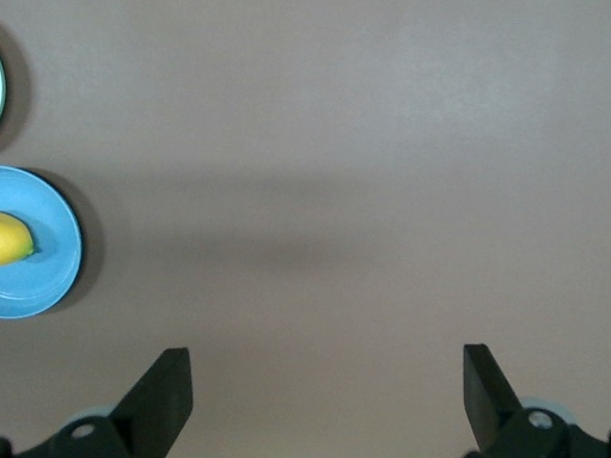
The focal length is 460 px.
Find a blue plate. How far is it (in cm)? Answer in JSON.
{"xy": [23, 288], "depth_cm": 60.6}
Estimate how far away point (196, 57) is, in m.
0.566
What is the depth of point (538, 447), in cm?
9.5
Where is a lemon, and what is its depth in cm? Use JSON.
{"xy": [1, 236], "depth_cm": 54.9}
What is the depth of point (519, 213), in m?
0.578
